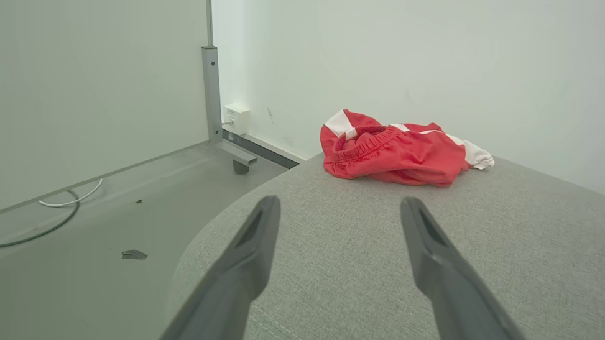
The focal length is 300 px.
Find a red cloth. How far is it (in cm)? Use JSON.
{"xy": [388, 153], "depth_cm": 35.4}
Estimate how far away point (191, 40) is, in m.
0.827
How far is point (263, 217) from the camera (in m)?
0.092
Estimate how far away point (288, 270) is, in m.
0.274
